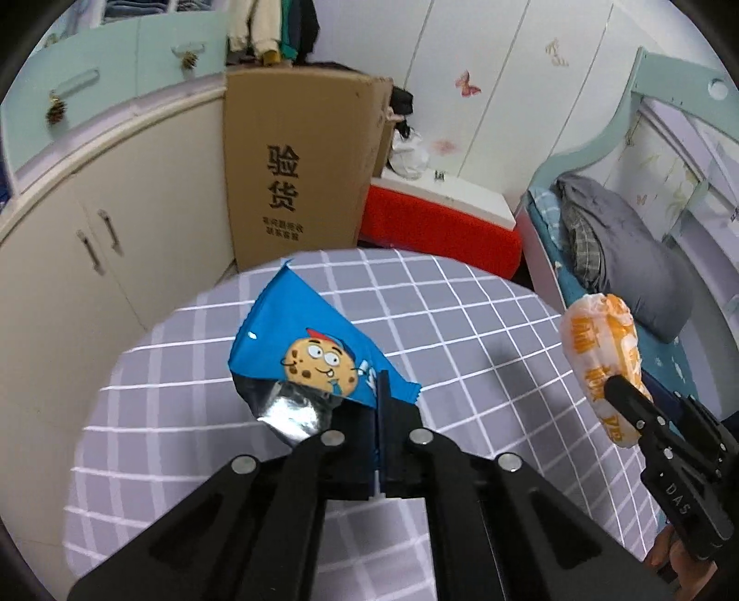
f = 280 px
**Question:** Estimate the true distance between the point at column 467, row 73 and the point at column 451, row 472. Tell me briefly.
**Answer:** ~1463 millimeters

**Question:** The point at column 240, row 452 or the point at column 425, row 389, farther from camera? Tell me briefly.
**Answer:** The farther one is the point at column 425, row 389.

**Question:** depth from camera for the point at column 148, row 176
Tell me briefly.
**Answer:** It's about 470 millimeters away.

